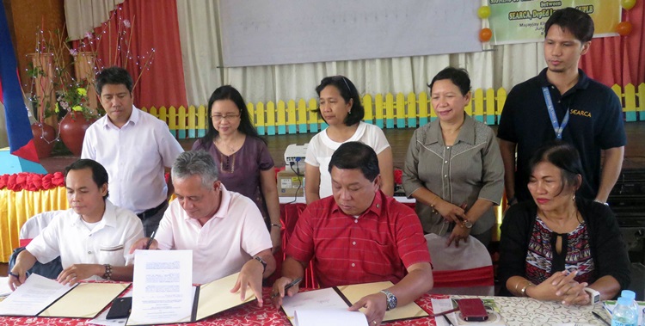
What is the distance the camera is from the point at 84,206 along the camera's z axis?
7.25 feet

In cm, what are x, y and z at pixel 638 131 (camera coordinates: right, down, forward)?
(315, -32, 545)

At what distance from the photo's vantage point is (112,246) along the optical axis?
2.21 meters

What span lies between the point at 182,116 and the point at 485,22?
13.2 feet

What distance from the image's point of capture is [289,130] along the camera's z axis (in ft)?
23.4

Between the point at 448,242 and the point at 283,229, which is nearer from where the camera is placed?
the point at 448,242

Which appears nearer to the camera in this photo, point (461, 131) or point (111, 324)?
point (111, 324)

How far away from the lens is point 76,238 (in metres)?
2.23

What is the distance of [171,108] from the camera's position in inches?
289

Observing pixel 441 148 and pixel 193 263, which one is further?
pixel 441 148

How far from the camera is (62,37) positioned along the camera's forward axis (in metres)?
7.32

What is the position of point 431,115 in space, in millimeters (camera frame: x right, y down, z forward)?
(1337, -581, 6707)

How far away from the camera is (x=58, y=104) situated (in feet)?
20.0

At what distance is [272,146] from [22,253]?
156 inches

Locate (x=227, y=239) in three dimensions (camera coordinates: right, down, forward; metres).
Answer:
(-0.36, 0.29, 2.08)

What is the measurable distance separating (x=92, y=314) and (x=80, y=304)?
10cm

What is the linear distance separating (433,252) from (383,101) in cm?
464

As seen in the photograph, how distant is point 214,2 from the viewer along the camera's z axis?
727 cm

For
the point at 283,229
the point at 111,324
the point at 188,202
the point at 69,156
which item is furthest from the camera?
the point at 69,156

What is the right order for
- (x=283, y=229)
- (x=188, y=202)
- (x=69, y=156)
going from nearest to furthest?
(x=188, y=202), (x=283, y=229), (x=69, y=156)

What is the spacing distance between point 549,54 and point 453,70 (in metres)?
0.40

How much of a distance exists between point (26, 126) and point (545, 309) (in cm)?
263

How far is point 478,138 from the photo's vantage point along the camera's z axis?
2459 mm
